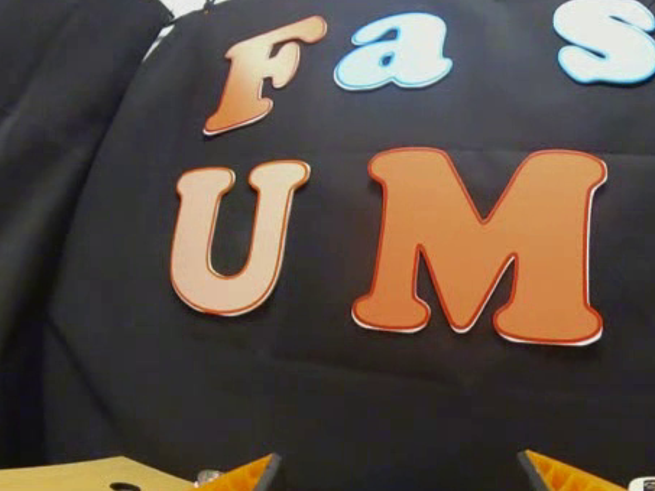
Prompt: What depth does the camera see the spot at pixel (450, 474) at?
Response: 53 centimetres

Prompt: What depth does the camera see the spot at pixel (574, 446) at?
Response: 46 centimetres

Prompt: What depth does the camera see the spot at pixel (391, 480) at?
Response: 56 centimetres

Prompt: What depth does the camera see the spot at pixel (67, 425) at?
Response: 85 centimetres

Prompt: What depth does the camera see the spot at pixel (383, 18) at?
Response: 77 centimetres

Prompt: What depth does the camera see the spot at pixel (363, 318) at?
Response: 63 centimetres

